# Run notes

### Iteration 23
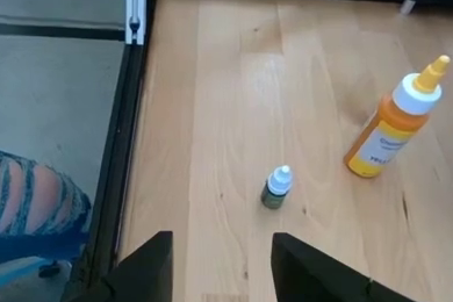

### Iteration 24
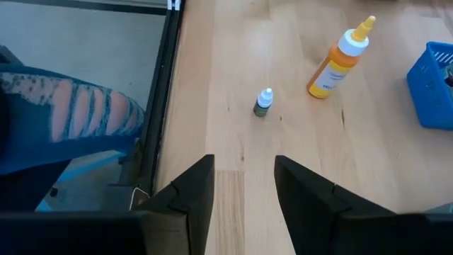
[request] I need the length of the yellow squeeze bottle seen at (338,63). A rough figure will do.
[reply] 11 centimetres
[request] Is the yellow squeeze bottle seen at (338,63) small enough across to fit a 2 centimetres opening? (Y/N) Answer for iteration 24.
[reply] N
